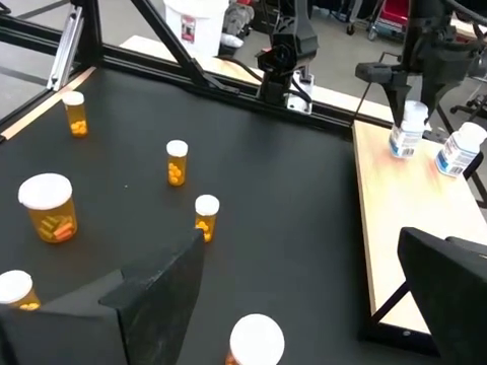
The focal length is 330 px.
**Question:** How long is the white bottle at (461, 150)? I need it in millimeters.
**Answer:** 90 mm

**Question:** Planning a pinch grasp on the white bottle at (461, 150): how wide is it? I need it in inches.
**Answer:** 1.9 in

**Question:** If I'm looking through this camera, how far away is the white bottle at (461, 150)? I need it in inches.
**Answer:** 20.5 in

